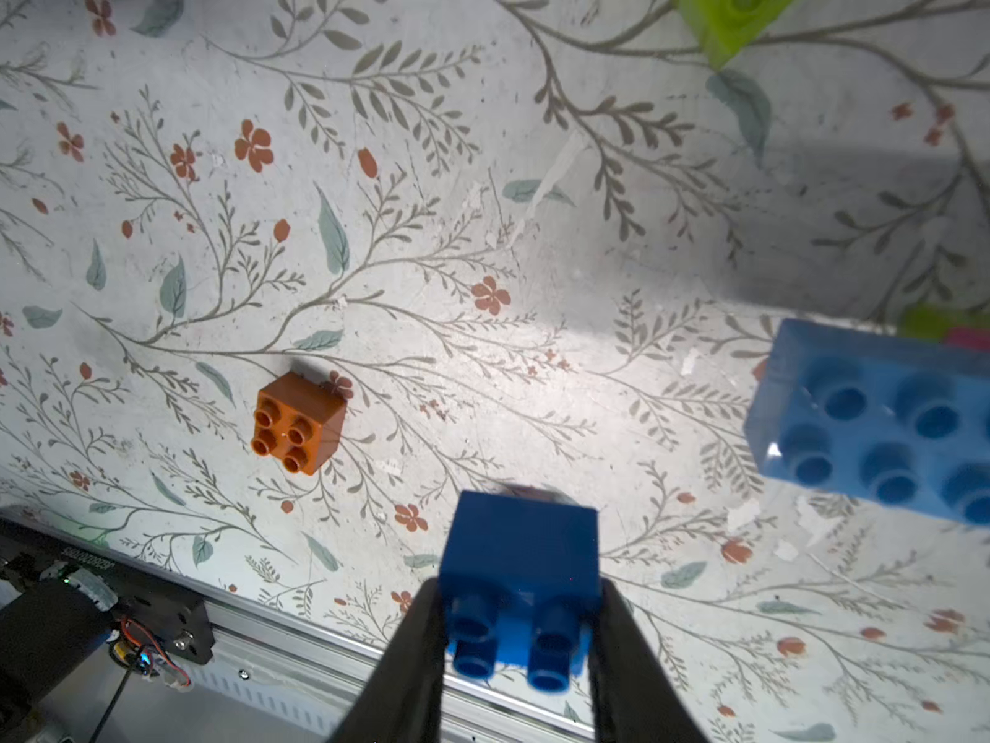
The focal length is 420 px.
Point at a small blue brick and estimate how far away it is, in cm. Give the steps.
Position in the image: (518, 576)
Opposite edges: (438, 580), (599, 604)
Span in pixels = sqrt((599 - 438)^2 + (604 - 580)^2) = 163 px
Real span ≈ 3.2 cm
Distance = focal length * real span / span in pixels = 420 * 3.2 / 163 = 8.2 cm
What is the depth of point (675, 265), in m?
0.140
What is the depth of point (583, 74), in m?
0.125
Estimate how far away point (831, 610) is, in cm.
17.8
